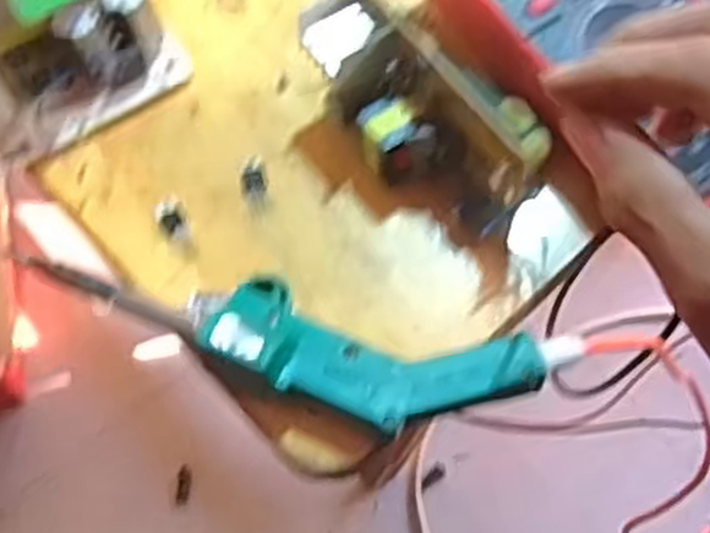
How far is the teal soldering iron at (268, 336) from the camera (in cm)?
37.7
